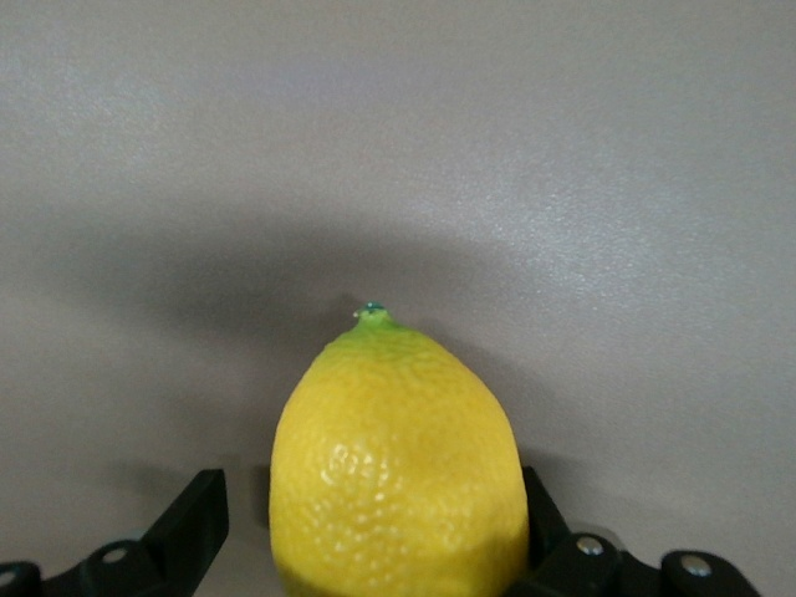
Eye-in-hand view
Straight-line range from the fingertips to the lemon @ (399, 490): 72 mm.
